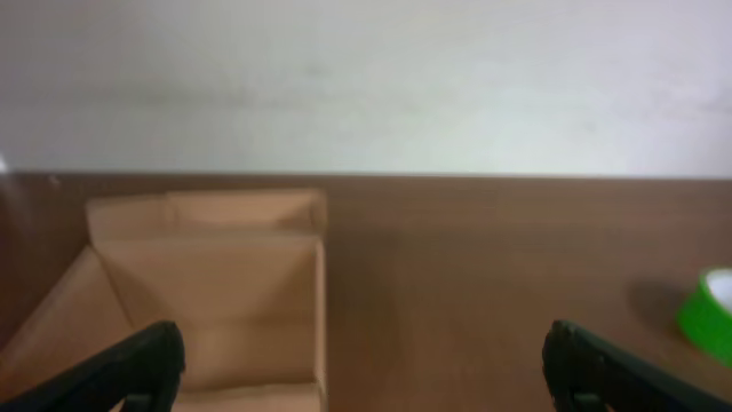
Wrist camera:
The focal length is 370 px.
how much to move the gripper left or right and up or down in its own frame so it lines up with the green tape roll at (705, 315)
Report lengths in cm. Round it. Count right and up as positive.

[34, -19]

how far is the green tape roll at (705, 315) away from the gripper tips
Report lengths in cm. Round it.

44

